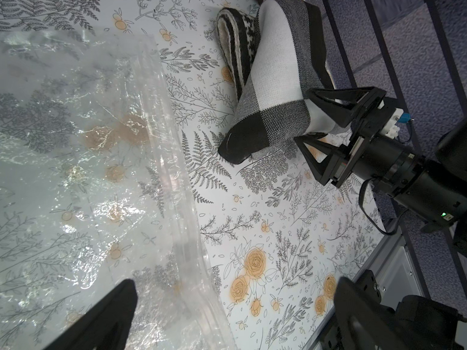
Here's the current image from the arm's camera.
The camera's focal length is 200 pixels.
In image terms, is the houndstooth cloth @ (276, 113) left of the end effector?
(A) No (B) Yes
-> (A)
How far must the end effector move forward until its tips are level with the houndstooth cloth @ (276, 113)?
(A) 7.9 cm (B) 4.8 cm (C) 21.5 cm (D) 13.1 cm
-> (C)
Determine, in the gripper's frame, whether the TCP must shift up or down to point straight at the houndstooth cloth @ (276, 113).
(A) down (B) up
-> (B)
